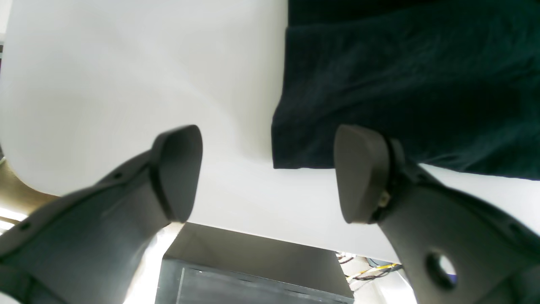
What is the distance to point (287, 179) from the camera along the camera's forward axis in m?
0.194

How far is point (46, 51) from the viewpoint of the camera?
0.176 metres

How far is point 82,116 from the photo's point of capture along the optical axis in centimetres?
19.6

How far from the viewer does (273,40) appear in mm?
173

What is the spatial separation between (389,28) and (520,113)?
0.371ft

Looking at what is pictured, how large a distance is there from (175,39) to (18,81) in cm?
13.5

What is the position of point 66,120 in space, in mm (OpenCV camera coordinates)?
(-181, -30, 197)

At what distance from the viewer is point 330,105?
17.5 centimetres

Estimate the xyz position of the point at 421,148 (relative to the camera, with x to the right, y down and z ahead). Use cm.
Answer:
(11.1, -0.5, 17.2)

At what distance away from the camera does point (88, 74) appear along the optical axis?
185 millimetres

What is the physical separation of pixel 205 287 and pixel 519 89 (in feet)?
2.093

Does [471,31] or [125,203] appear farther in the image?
[471,31]

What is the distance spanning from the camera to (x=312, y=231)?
200 millimetres

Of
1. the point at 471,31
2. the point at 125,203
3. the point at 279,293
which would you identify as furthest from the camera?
the point at 279,293

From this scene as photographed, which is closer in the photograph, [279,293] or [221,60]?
[221,60]

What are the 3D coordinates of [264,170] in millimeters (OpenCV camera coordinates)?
(-9, 14, 193)

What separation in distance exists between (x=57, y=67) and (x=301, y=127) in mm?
202

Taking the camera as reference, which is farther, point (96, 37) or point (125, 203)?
point (96, 37)

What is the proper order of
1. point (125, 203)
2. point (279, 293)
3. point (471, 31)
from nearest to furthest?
point (125, 203), point (471, 31), point (279, 293)

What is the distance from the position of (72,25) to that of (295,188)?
215 millimetres

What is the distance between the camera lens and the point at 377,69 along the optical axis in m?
0.165

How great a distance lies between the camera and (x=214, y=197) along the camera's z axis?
200 millimetres

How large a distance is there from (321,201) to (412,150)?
0.080 metres
